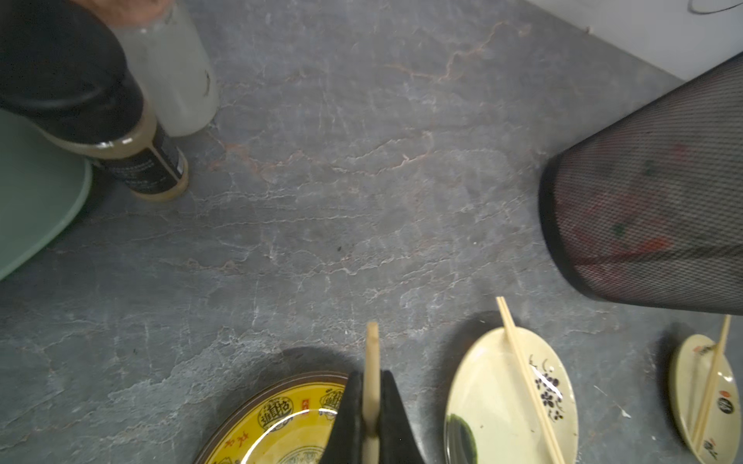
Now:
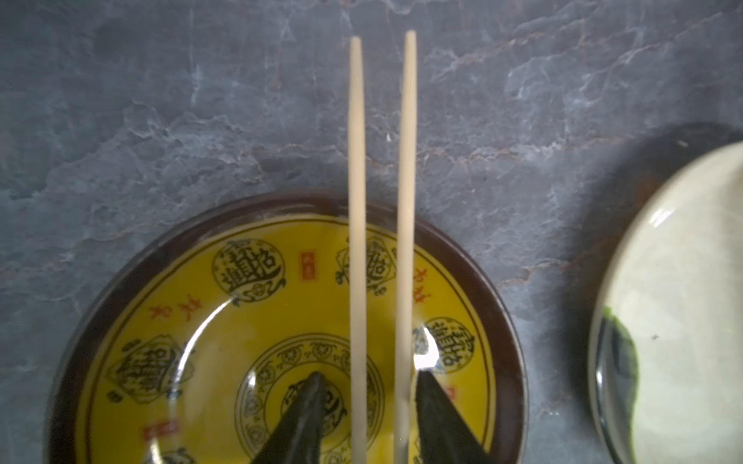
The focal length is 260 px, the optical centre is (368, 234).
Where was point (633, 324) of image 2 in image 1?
[469, 420]
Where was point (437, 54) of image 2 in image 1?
[368, 291]
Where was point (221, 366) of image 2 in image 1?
out of view
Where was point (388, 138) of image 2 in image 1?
[346, 332]
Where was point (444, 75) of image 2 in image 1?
[371, 300]
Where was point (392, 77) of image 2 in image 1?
[348, 303]
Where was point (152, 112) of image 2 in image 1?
[232, 331]
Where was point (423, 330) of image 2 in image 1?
hidden
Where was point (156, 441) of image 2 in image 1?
out of view
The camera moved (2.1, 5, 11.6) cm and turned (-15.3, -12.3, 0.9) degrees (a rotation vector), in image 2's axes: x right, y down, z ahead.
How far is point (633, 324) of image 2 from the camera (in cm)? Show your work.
Same point in image 1: (469, 420)
Lens distortion: small, but non-square pixels can throw off triangulation
Estimated depth ≈ 11.4 cm
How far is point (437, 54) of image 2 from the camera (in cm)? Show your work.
Same point in image 1: (368, 291)
Lens distortion: small, but non-square pixels can throw off triangulation
Estimated depth ≈ 9.9 cm
